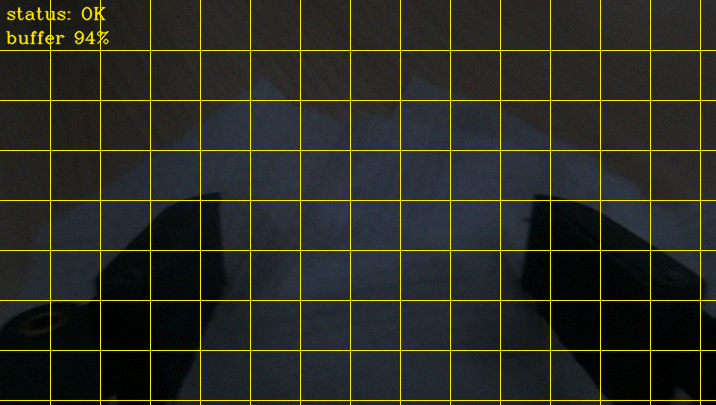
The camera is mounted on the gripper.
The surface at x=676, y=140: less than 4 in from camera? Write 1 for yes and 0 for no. 0
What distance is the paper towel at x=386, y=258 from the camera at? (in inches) approx. 4.1 in
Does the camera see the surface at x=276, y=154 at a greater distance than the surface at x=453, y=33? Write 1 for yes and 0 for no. 0
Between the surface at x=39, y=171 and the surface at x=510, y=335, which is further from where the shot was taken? the surface at x=39, y=171
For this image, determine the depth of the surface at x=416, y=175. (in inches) approx. 4.7 in
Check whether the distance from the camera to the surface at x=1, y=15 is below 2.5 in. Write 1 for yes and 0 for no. 0
